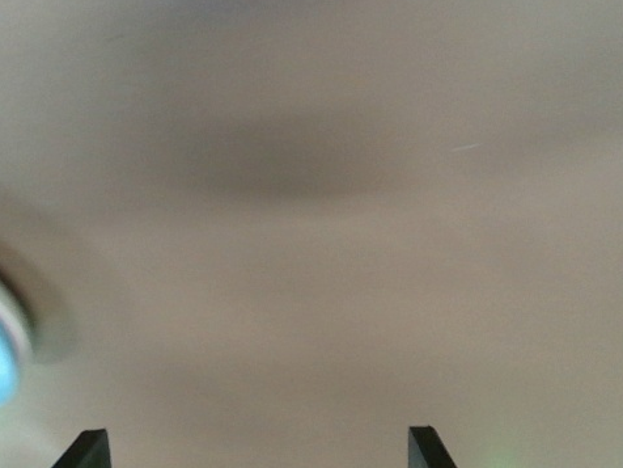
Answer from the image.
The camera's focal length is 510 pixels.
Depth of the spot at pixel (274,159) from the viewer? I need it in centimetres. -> 27.5 cm
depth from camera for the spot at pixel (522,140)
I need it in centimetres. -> 24.2 cm
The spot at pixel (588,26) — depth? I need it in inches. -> 8.1 in
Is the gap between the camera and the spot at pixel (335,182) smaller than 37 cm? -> yes
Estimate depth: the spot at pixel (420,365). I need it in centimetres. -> 36.7 cm
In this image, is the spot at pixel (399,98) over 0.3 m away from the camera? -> no
